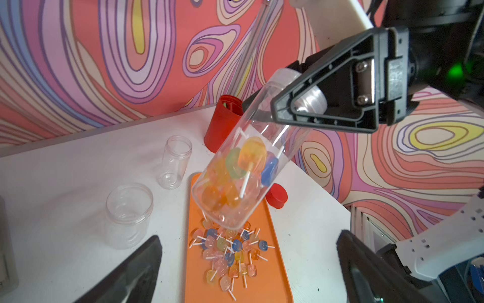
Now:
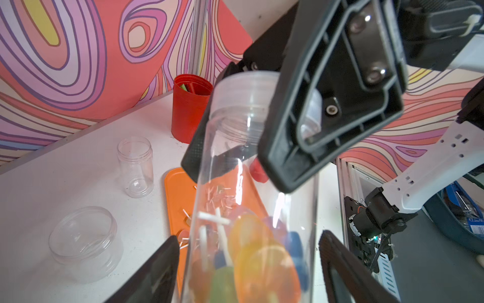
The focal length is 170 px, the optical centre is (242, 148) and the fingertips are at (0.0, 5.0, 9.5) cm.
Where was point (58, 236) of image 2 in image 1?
[113, 197]
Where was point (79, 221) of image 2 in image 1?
[128, 192]
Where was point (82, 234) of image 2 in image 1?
[128, 204]
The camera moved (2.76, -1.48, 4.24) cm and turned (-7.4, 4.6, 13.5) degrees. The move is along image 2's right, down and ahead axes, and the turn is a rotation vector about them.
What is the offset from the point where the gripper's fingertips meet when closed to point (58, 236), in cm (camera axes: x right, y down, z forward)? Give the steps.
Same point in image 1: (113, 197)
Lens distortion: small
Without the rotation = (113, 197) rotated by (7.4, -4.6, -13.5) degrees = (109, 207)
Disparity in x = 109 − 58 = 51 px
Pixels from centre = 109 − 242 = -133 px
Depth = (focal length × move right − pixels from centre × move ahead) / disparity = (170 × 2.76 − (-133) × 4.24) / 51 = (469.2 − (-563.92)) / 51 = 1033.12 / 51 = 20.3 cm
Right of the camera ≈ -22.1 cm
Down from the camera ≈ 9.8 cm
Offset = (right, down, depth) − fingertips = (-22.1, 9.8, 20.3) − (0.0, 5.0, 9.5) = (-22.1, 4.8, 10.8) cm
Would closing now pinch that exact spot? no
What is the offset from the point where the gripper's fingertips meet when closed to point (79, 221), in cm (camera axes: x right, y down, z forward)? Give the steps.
Same point in image 1: (128, 192)
Lens distortion: small
Without the rotation = (128, 192) rotated by (7.4, -4.6, -13.5) degrees = (123, 198)
Disparity in x = 123 − 79 = 44 px
Pixels from centre = 123 − 242 = -119 px
Depth = (focal length × move right − pixels from centre × move ahead) / disparity = (170 × 2.76 − (-119) × 4.24) / 44 = (469.2 − (-504.56)) / 44 = 973.76 / 44 = 22.1 cm
Right of the camera ≈ -21.4 cm
Down from the camera ≈ 8.9 cm
Offset = (right, down, depth) − fingertips = (-21.4, 8.9, 22.1) − (0.0, 5.0, 9.5) = (-21.4, 3.9, 12.6) cm
Would closing now pinch that exact spot? no
